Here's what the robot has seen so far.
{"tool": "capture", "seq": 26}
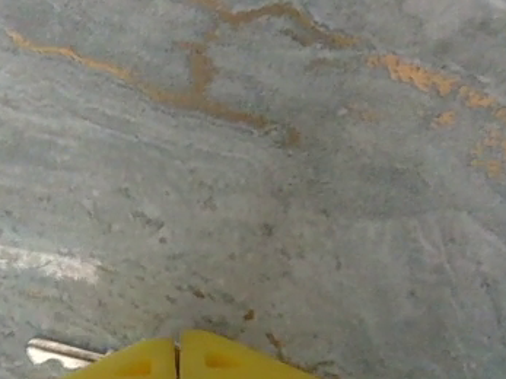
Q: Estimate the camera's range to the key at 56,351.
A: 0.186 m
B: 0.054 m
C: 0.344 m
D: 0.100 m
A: D: 0.100 m
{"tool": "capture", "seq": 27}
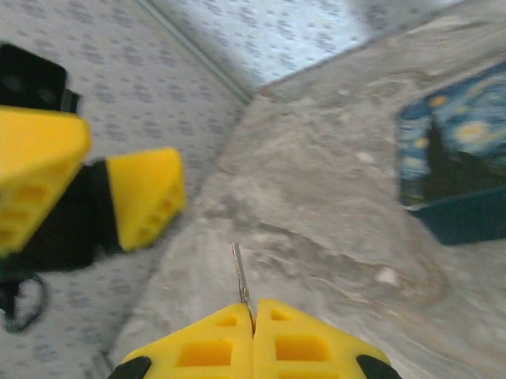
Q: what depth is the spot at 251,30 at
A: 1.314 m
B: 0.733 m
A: B: 0.733 m
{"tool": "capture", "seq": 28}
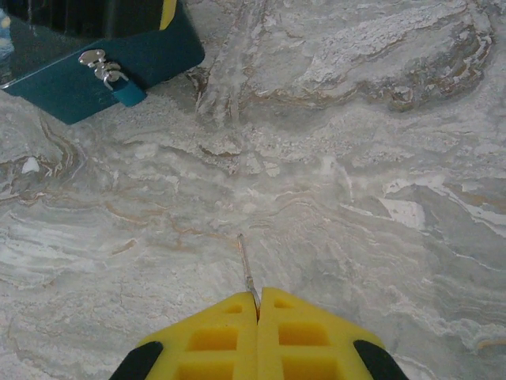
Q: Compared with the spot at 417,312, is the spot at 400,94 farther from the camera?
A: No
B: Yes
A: B: Yes
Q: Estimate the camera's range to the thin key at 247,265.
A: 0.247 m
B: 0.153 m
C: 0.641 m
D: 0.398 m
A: A: 0.247 m
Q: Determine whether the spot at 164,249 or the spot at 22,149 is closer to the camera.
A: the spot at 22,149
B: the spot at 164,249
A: B: the spot at 164,249
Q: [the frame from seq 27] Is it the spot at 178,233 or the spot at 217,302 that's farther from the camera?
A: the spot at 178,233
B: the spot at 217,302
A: A: the spot at 178,233
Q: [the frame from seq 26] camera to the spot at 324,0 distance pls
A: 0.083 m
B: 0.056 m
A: A: 0.083 m
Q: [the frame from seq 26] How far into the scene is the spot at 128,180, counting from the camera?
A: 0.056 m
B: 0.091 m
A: B: 0.091 m
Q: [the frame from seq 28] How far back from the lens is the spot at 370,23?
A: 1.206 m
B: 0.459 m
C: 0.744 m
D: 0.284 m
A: D: 0.284 m
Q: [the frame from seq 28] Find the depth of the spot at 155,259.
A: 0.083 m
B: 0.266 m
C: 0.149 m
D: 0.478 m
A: B: 0.266 m
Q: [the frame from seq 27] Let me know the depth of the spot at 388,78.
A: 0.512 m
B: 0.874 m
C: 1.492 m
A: A: 0.512 m
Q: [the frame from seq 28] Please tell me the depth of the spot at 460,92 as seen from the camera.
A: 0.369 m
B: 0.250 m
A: B: 0.250 m
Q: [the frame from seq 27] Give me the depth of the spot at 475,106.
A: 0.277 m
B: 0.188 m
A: A: 0.277 m
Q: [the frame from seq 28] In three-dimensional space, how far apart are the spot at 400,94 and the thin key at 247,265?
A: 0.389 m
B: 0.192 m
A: B: 0.192 m
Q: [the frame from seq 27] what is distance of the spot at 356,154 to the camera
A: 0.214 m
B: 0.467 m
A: B: 0.467 m
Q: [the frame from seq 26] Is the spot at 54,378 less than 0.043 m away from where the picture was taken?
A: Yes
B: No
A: B: No
